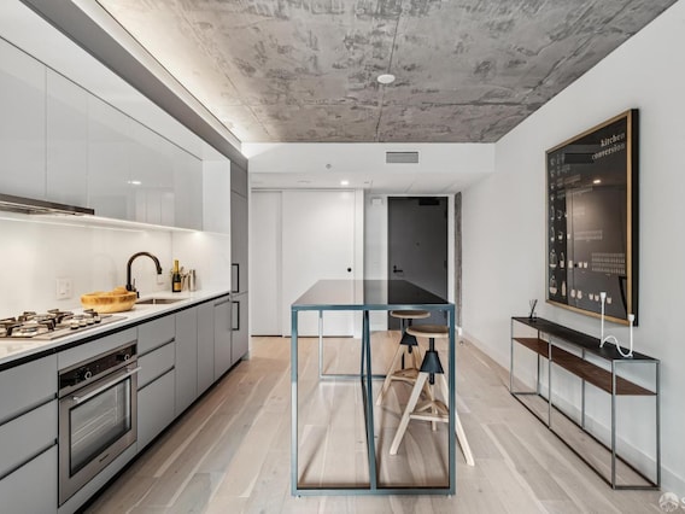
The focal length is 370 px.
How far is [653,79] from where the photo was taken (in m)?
1.94

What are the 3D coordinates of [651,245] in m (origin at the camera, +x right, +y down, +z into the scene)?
(1.68, -0.06, 1.95)

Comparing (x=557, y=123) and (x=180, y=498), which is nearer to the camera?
(x=180, y=498)

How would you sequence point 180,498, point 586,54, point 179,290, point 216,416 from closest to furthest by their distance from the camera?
point 180,498
point 586,54
point 216,416
point 179,290

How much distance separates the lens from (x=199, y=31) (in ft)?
7.02

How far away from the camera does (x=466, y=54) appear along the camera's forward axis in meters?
2.35

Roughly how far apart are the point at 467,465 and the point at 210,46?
2.96 metres

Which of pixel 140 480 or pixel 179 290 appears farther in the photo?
pixel 179 290

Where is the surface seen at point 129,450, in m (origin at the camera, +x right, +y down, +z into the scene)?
(-1.17, 1.06, 2.07)

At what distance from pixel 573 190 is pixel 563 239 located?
38 cm

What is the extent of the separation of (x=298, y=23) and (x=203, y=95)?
1360mm

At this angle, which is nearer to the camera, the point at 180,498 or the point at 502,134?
the point at 180,498

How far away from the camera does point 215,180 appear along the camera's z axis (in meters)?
3.81

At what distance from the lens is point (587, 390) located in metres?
2.51

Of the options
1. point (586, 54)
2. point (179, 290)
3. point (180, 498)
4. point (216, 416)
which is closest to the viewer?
point (180, 498)

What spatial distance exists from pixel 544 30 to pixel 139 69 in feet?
7.82

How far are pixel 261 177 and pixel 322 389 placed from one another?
265cm

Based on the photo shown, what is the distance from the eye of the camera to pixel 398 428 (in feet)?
7.77

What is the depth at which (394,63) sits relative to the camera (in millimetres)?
2460

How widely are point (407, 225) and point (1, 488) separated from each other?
5.27m

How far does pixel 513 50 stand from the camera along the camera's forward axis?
2277mm

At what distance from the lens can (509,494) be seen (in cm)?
188

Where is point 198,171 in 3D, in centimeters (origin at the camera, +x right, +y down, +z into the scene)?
(-141, -83, 367)
